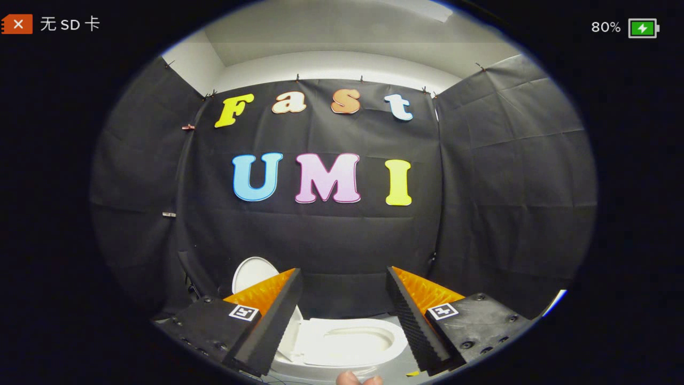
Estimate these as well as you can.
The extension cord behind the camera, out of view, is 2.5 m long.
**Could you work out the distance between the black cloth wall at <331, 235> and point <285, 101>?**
108.1 cm

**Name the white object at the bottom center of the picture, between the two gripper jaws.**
A toilet

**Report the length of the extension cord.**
The extension cord is 2.5 m long.

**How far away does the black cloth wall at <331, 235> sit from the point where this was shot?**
96.5 cm

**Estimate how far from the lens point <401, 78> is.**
113.6 cm

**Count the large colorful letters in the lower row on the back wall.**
Three letters

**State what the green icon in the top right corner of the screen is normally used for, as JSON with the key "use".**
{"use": "showing the battery's charge level and charging status"}

